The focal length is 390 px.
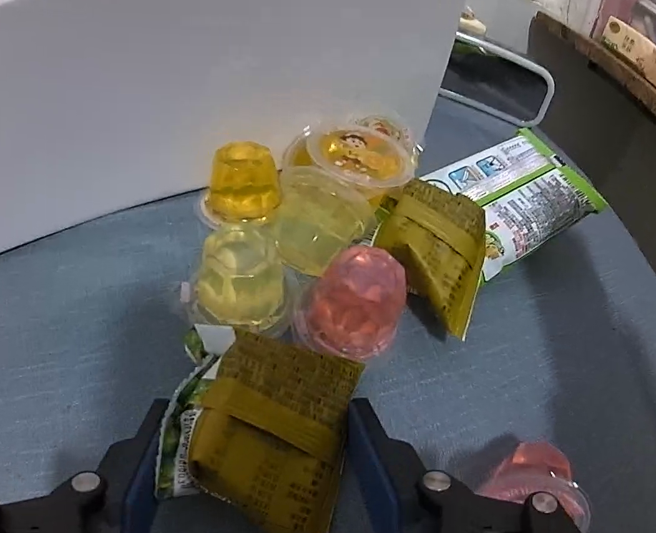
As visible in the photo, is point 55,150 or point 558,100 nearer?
point 55,150

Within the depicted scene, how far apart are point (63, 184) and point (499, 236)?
0.209m

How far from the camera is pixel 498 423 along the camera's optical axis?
0.464 ft

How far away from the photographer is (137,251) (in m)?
0.161

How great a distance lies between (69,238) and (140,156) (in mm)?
55

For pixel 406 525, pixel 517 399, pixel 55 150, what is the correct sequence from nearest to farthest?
pixel 406 525
pixel 55 150
pixel 517 399

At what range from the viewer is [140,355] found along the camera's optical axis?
13.1 centimetres

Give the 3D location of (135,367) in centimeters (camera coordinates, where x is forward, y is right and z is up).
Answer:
(12.7, -7.2, -3.8)

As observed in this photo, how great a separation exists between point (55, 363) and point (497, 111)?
0.395m

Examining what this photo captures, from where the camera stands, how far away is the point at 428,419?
13.7 centimetres

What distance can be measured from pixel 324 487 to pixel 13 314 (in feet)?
0.488

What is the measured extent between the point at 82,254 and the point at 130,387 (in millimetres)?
75

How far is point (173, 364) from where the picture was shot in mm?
132

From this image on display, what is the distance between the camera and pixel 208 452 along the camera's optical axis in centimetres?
9.3

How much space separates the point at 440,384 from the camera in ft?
0.485

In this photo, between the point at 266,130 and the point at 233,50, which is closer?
the point at 233,50

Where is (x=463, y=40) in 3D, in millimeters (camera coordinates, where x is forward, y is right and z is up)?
(289, 130, 204)

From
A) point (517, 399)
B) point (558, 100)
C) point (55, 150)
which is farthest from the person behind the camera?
point (558, 100)

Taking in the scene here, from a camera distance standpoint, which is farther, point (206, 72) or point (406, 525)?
point (206, 72)

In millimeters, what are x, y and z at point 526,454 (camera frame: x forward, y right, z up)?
(114, 75, -64)

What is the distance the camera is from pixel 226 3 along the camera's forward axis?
12.3 centimetres

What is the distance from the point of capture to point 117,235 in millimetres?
165

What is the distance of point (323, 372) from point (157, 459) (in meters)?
0.056
